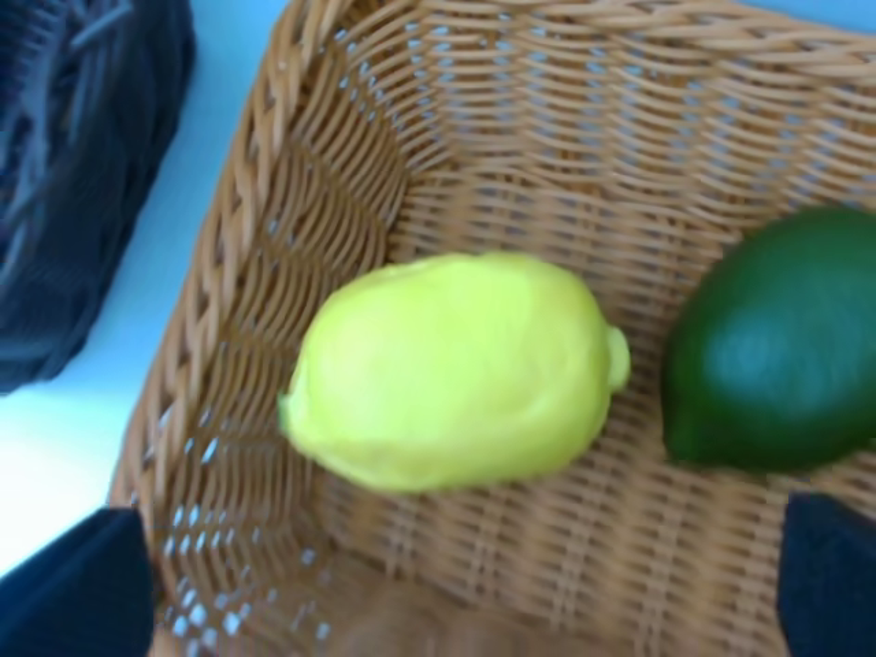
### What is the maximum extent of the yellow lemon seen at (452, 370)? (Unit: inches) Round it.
3 in

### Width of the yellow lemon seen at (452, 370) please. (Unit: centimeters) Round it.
5 cm

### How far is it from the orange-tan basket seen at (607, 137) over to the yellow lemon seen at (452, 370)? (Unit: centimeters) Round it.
10 cm

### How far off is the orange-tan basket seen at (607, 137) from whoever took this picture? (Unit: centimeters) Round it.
24 cm

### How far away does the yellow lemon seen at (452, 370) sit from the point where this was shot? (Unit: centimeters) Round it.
18 cm

